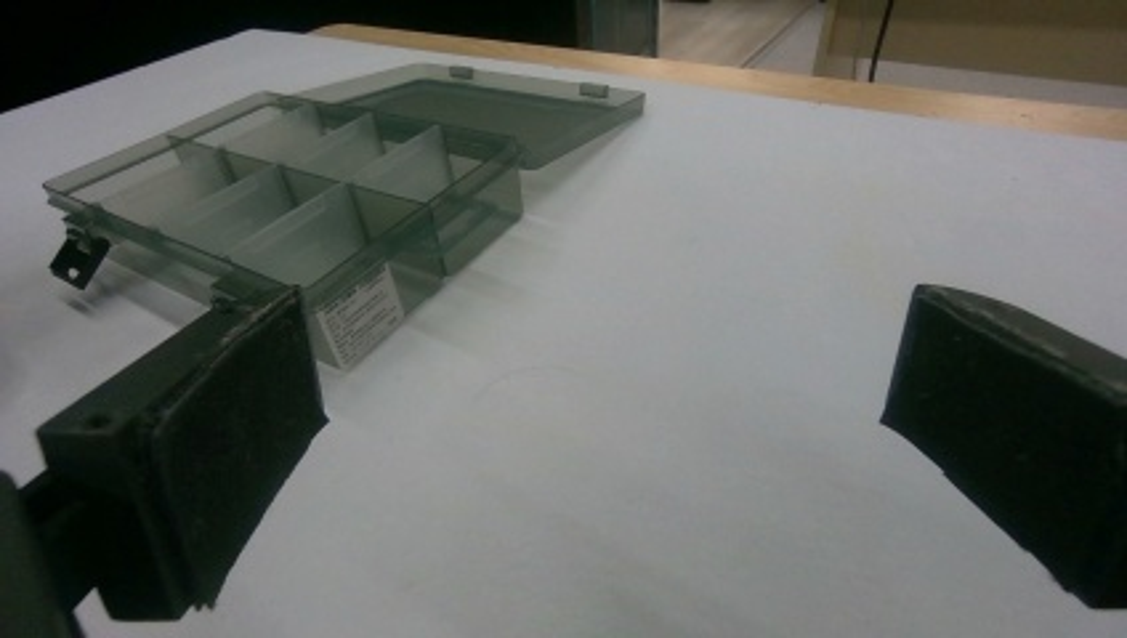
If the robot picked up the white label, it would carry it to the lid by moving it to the right in the frame.
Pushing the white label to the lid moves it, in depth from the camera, farther
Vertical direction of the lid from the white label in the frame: up
